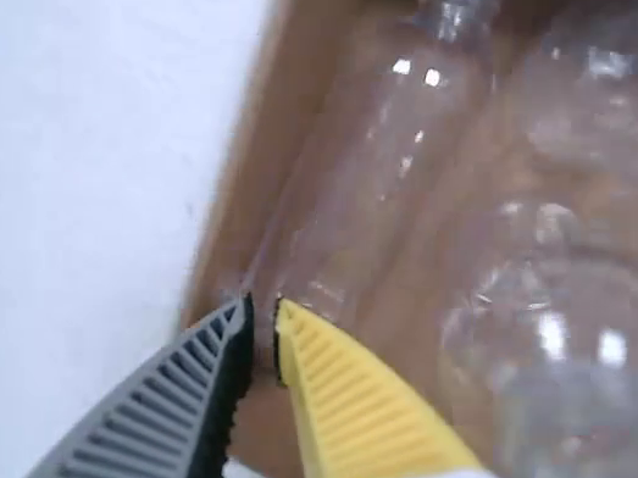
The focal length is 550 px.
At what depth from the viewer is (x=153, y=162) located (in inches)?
8.10

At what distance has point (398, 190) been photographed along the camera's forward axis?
18.4cm

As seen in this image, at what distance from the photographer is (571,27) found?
0.545 ft

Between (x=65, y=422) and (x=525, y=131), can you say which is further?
(x=65, y=422)

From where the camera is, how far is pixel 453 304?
0.19 meters

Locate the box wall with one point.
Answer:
(275, 121)

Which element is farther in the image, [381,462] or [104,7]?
[104,7]

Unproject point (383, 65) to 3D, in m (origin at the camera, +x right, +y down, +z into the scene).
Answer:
(0.021, -0.056, 0.179)

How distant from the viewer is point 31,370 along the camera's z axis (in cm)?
24.3

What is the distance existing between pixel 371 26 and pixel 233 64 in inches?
1.90

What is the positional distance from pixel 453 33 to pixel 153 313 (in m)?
0.15

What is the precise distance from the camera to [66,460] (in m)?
0.08

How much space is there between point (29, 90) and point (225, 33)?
8.9 centimetres

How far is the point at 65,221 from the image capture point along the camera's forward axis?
0.22 metres

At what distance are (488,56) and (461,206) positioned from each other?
0.05 metres

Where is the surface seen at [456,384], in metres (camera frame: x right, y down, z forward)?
(0.046, 0.049, 0.189)

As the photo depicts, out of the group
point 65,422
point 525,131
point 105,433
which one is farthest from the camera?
point 65,422

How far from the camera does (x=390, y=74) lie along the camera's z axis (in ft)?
0.58
